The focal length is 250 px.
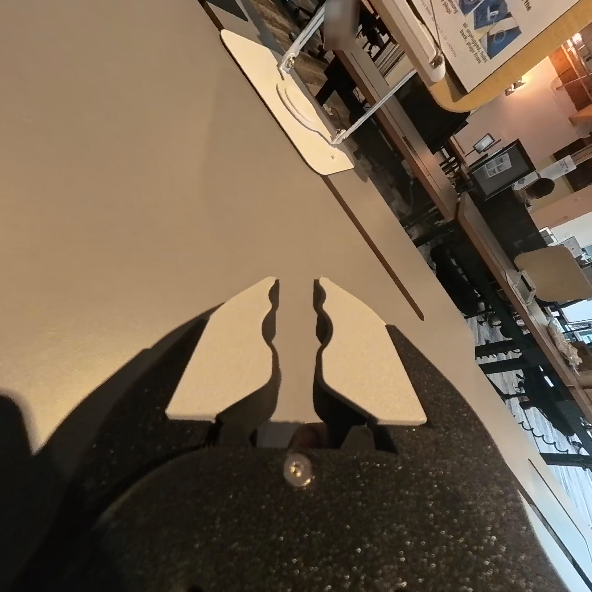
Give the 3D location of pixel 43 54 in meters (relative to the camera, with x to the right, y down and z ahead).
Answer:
(-0.164, -0.157, 0.161)

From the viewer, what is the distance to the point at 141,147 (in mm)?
182

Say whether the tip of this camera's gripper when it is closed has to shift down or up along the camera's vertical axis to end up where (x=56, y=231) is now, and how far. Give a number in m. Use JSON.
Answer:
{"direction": "up", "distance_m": 0.023}

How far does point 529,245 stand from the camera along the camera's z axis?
6.137ft

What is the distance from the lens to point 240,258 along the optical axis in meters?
0.200

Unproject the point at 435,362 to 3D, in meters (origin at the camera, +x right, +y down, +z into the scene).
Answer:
(0.196, 0.094, 0.350)

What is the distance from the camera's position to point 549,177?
476.4 centimetres

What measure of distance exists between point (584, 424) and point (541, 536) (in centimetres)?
190.7

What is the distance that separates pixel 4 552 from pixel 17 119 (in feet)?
0.655

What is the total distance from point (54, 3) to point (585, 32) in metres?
7.403

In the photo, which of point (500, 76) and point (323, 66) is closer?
point (500, 76)

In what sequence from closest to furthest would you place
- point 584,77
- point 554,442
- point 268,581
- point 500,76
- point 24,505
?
point 268,581 → point 24,505 → point 500,76 → point 554,442 → point 584,77

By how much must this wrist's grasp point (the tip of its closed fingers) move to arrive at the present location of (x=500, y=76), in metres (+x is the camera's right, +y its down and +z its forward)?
(0.248, -0.256, 0.158)

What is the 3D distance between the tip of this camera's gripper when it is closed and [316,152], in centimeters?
29.7

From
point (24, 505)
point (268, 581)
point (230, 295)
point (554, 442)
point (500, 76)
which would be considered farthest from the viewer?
point (554, 442)

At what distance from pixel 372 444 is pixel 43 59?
279mm

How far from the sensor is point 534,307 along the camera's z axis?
5.498 feet

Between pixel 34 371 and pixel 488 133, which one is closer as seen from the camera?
pixel 34 371

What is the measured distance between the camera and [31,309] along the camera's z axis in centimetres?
11.2

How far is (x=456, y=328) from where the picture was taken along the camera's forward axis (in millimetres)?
464

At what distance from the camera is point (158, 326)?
0.467 feet

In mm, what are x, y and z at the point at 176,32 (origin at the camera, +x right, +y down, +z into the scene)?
(-126, -279, 263)

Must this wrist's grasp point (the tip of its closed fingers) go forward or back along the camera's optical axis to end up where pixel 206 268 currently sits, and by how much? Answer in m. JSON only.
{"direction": "forward", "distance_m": 0.034}

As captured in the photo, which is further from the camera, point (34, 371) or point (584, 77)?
point (584, 77)

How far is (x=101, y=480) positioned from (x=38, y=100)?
0.216m

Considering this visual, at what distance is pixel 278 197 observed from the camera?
0.265 meters

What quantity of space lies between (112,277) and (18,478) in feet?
0.295
